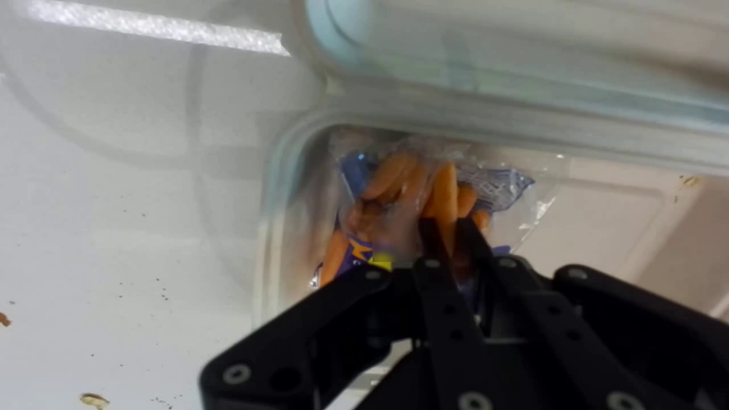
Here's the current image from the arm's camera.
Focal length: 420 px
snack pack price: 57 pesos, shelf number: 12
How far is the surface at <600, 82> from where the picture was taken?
roughly 14.7 centimetres
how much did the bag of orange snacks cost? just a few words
can't tell from the photo
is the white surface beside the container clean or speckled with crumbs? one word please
speckled
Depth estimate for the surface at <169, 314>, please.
roughly 24.5 centimetres
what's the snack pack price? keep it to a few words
57 pesos
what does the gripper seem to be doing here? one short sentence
it seems to be handling orange finger-shaped pieces at a plastic bag in a container.
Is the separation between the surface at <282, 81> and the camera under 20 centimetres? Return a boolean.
true
